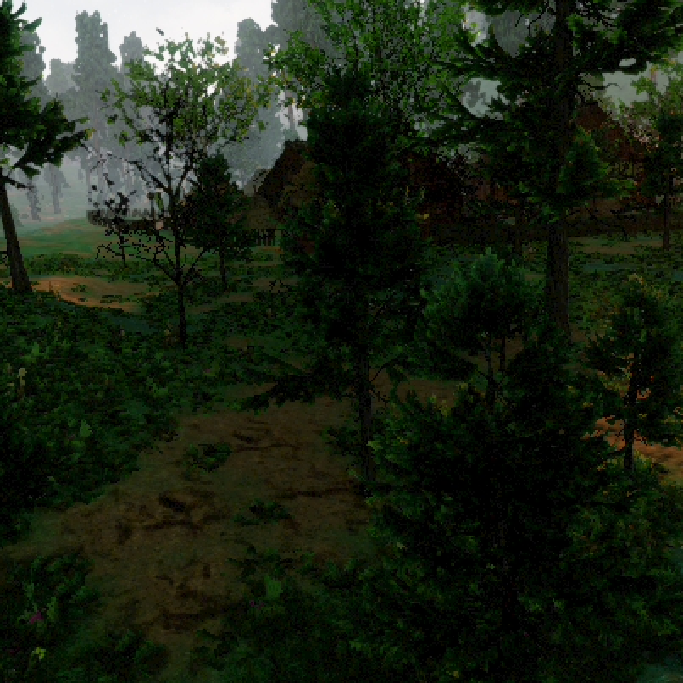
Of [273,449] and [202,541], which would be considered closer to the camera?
[202,541]

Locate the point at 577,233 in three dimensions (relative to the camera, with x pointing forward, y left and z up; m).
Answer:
(32.10, -12.96, 6.22)

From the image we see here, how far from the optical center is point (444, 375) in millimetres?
3689

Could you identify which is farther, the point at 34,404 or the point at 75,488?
the point at 34,404

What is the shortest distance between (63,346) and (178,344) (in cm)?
368

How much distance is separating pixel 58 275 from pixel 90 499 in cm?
2063

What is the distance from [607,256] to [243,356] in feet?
62.1

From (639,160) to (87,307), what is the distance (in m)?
40.3

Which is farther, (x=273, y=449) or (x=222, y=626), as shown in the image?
(x=273, y=449)

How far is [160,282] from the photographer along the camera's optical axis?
26.2m

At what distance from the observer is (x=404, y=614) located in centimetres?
441

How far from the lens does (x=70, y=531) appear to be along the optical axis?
7578 mm

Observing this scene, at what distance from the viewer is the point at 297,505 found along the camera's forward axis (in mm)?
8774

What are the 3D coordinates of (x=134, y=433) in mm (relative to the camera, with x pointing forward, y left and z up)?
(10646, 4204, -1833)

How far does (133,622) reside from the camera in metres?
5.94

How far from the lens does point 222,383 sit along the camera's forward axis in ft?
46.0

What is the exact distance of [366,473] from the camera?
914cm

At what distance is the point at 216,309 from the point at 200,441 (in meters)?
11.0

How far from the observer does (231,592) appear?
6523 millimetres

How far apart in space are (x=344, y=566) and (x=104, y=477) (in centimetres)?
453

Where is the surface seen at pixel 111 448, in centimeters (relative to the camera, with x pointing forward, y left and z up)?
(990, 437, -200)

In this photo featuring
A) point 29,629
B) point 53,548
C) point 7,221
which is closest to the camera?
point 29,629

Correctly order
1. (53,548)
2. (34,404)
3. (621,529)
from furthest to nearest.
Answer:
(34,404) > (621,529) > (53,548)
